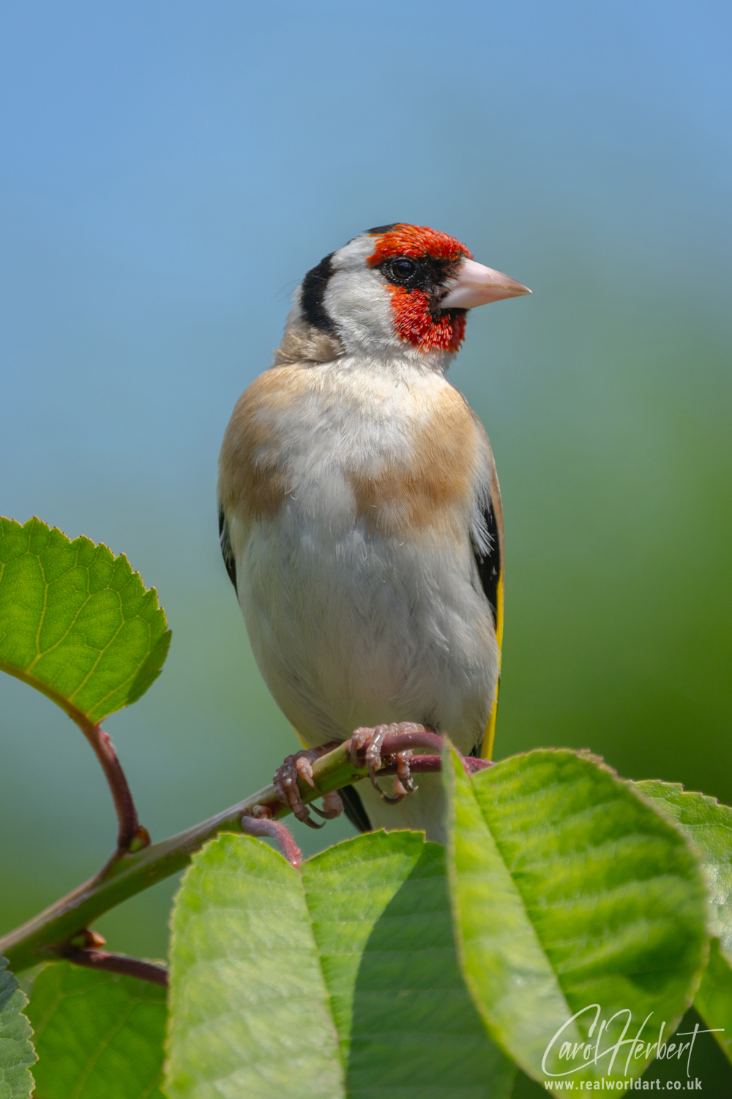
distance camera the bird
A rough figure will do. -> Approx. 20 centimetres.
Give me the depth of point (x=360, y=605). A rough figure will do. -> Approx. 21 centimetres.
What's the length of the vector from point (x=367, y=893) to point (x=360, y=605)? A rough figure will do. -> Approx. 9 centimetres.
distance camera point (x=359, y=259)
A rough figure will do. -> Approx. 27 centimetres.
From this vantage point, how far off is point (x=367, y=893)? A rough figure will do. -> Approx. 12 centimetres.
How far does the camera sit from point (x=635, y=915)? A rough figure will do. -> Approx. 11 centimetres.
